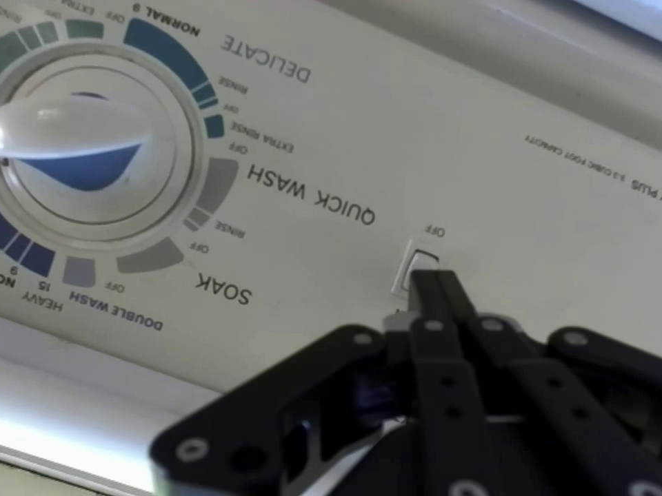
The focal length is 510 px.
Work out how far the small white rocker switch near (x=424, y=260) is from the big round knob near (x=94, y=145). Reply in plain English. About 11.3 centimetres, straight-line.
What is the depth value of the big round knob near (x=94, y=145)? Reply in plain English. Around 14.5 centimetres.
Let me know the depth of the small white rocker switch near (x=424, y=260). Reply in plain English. Somewhere near 18.4 centimetres.
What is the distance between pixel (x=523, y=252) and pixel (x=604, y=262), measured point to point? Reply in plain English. Around 3.3 centimetres, point to point.
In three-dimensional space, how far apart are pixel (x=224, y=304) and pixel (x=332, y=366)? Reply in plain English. Looks like 8.0 centimetres.
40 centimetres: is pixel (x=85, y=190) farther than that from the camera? no
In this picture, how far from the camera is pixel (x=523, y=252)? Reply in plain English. Maybe 18.8 centimetres.
